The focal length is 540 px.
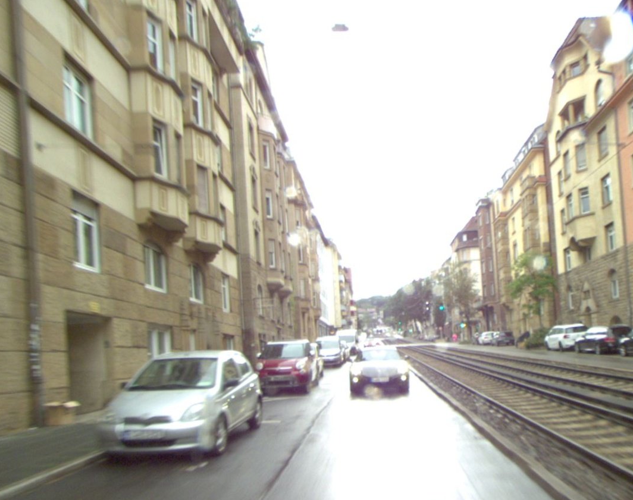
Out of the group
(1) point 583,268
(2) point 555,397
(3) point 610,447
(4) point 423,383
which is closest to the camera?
(3) point 610,447

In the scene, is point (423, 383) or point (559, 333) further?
point (559, 333)

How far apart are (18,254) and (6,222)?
0.62 m

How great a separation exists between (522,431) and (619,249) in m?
30.6

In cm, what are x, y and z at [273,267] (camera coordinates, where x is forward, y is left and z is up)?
(3570, 244, -136)

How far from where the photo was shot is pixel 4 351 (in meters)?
10.3

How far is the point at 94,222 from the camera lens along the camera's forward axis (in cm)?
1470

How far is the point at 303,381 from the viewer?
15906 mm

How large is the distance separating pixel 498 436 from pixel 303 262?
145 feet

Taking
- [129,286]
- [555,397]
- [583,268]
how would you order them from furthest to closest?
[583,268] > [129,286] > [555,397]

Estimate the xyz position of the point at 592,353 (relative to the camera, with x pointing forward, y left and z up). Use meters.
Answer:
(27.76, -15.36, -5.63)

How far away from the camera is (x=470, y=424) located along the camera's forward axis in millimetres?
8943

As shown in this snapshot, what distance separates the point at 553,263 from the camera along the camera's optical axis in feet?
132

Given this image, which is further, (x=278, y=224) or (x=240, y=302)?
(x=278, y=224)

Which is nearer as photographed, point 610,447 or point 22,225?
point 610,447

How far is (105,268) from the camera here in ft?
47.7

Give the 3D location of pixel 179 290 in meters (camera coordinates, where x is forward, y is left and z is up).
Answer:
(19.36, 4.54, -1.53)

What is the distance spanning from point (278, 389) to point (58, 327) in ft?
20.2

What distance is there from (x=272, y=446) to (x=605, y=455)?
5.04 meters

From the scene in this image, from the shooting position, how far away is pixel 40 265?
1192 centimetres

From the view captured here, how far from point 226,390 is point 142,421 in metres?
1.32

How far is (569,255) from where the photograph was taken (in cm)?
4402

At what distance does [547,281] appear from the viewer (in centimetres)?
3987
